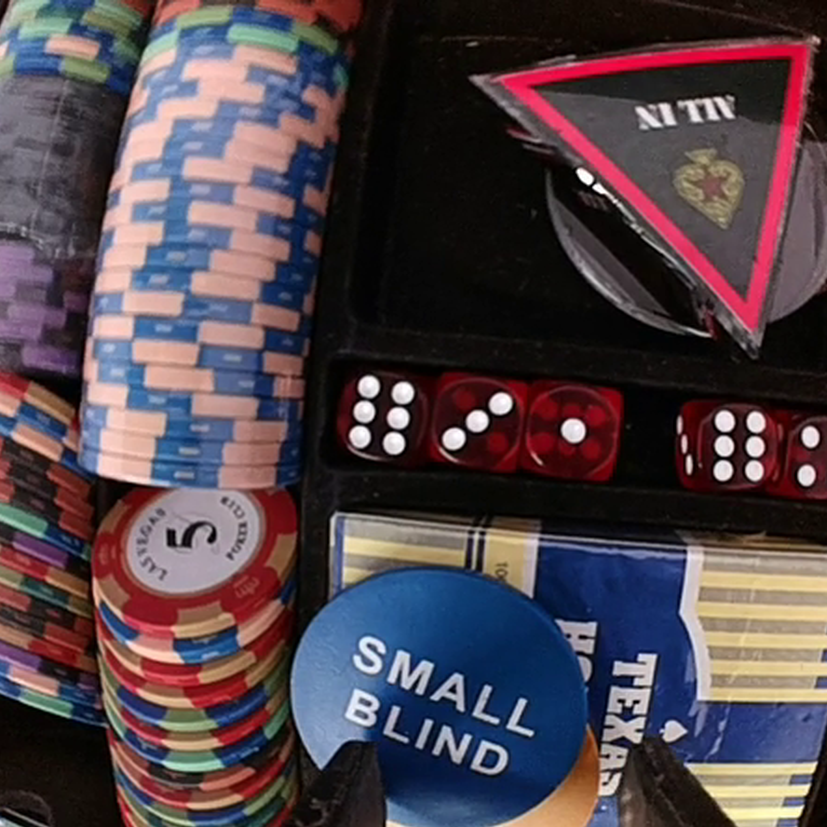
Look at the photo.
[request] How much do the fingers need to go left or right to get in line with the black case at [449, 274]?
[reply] Left 0.9 centimeters.
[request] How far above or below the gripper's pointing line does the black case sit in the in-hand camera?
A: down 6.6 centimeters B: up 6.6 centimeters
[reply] B
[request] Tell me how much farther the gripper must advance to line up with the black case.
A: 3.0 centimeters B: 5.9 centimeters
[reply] B
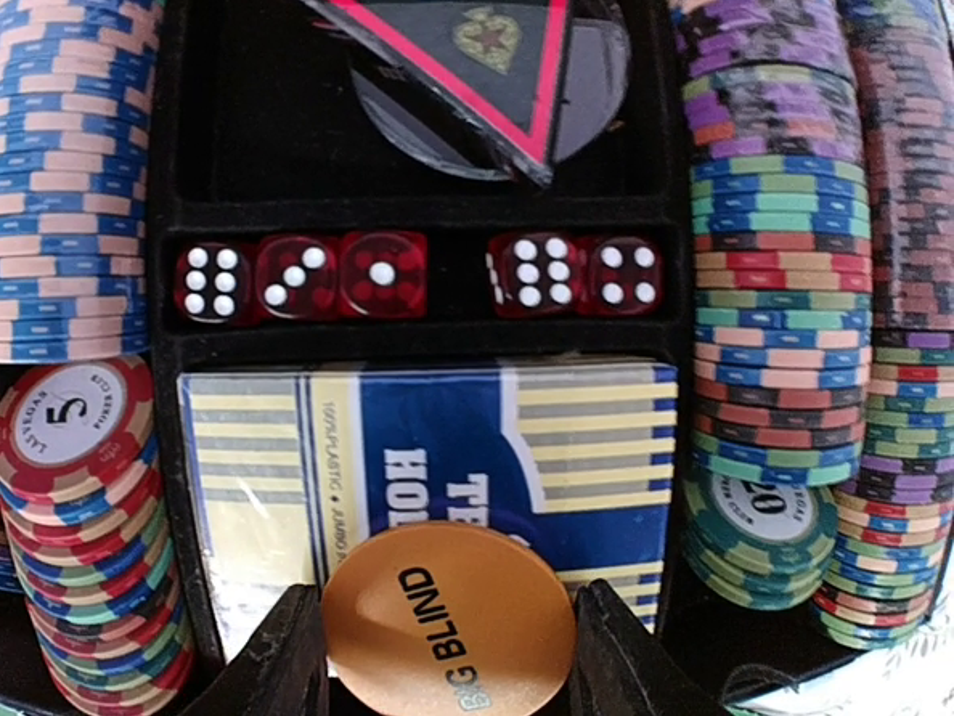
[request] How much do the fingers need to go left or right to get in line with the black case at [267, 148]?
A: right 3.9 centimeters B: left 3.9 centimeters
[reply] B
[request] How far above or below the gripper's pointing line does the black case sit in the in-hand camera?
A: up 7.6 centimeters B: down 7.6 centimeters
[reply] A
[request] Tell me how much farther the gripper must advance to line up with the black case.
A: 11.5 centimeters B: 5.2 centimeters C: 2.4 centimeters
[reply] B
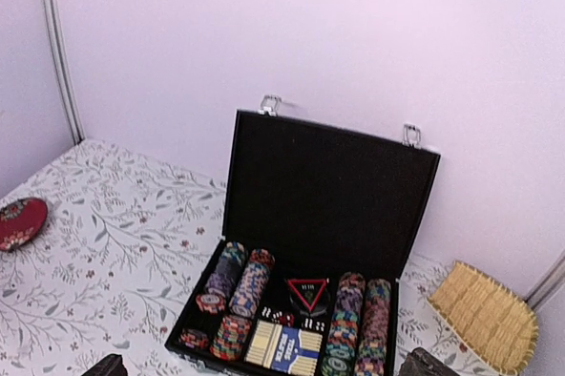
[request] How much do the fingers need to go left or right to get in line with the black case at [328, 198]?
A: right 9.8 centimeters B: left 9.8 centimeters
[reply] A
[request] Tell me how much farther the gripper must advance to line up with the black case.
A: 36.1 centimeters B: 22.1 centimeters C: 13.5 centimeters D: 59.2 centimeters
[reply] A
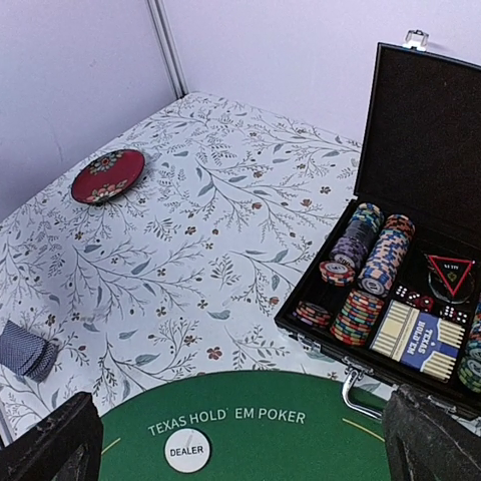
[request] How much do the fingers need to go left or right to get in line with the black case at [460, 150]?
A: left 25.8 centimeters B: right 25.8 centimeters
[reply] B
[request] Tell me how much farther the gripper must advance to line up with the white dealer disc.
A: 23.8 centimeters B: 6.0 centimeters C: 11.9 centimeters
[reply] C
